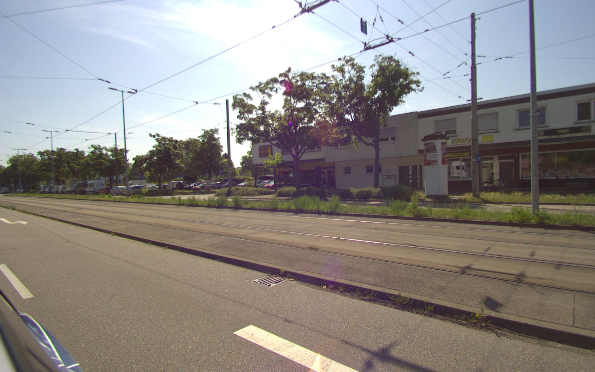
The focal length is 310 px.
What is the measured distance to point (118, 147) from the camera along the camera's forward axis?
203 ft

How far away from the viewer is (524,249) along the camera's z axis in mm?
5964

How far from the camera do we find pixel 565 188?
18.9 m

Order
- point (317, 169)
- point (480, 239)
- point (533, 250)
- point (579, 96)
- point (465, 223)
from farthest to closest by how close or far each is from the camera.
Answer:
point (317, 169) → point (579, 96) → point (465, 223) → point (480, 239) → point (533, 250)

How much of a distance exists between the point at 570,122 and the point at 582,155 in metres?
6.97

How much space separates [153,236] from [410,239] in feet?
23.2

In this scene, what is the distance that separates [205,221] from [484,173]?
86.1 ft

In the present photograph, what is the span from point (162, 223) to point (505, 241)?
11225 mm

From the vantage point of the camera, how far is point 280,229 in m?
9.58

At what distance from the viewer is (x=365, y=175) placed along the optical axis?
107 feet

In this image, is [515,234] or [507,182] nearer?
[515,234]

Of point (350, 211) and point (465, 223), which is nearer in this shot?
point (465, 223)

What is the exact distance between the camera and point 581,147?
71.7ft

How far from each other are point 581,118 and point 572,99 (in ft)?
14.2

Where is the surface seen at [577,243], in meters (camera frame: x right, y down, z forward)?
(5.87, 1.18, 6.38)

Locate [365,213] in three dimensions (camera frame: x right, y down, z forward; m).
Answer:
(2.78, 1.05, 11.84)

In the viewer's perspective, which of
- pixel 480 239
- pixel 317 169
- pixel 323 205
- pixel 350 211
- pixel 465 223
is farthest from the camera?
pixel 317 169

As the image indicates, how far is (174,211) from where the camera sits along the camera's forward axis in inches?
681

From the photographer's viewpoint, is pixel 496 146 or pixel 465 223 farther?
pixel 496 146

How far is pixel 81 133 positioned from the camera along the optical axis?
23.3 m

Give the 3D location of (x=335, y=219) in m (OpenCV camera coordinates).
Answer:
(1.56, 1.25, 11.41)

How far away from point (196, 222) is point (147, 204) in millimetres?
13757

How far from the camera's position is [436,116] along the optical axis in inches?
1034
